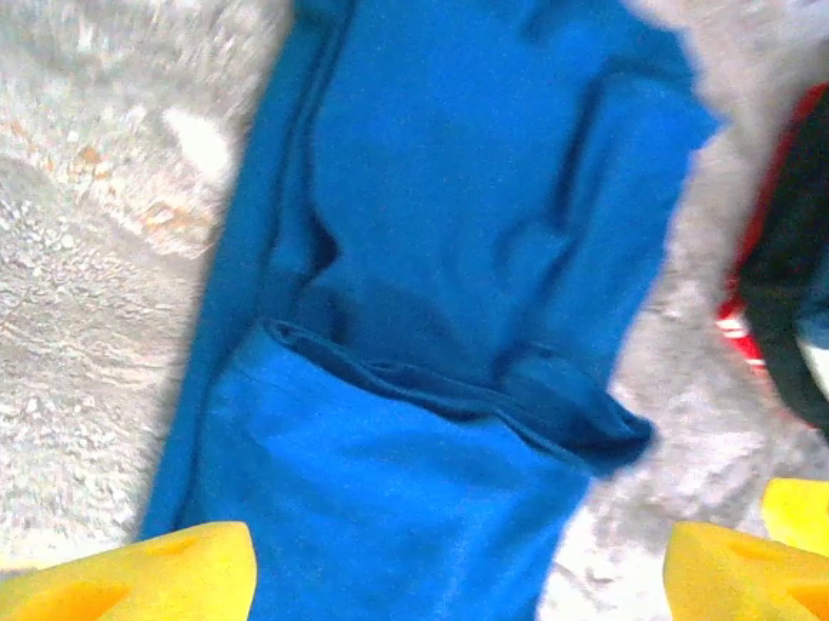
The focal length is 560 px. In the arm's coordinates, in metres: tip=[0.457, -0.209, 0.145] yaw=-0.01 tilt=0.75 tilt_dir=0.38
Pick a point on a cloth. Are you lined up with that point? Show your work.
Cloth: at (460, 286)
Where the gripper would land if lowered vertically: (225, 404)
Error right in the picture ≈ 0.100 m
Error up in the picture ≈ 0.032 m
Picture right, in the arm's axes = (cos(yaw), sin(yaw)) = (cos(-0.01), sin(-0.01)) = (1.000, -0.010)
Picture up, in the arm's axes = (-sin(yaw), cos(yaw)) = (0.010, 1.000)
Move = error right × picture right + error up × picture up = 0.100 × (1.000, -0.010) + 0.032 × (0.010, 1.000) = (0.100, 0.031) m
Goal = tip + move = (0.457, -0.209) + (0.100, 0.031) = (0.557, -0.178) m
Distance to move = √(0.100² + 0.031²) = 0.105 m
Lined up (within 0.02 m)? 0.105 ≥ 0.02, so no
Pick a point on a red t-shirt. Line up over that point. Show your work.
Red t-shirt: at (739, 317)
Where the gripper would land if lowered vertically: (225, 404)
Error right in the picture ≈ 0.367 m
Error up in the picture ≈ -0.005 m (as if seen from straight overhead; perspective puts the point's pixel above the landing spot)
Picture right, in the arm's axes = (cos(yaw), sin(yaw)) = (cos(-0.01), sin(-0.01)) = (1.000, -0.010)
Picture up, in the arm's axes = (-sin(yaw), cos(yaw)) = (0.010, 1.000)
Move = error right × picture right + error up × picture up = 0.367 × (1.000, -0.010) + (-0.005) × (0.010, 1.000) = (0.367, -0.009) m
Goal = tip + move = (0.457, -0.209) + (0.367, -0.009) = (0.824, -0.218) m
Distance to move = √(0.367² + (-0.009)²) = 0.367 m
Lined up already (within 0.02 m)? 0.367 ≥ 0.02, so no
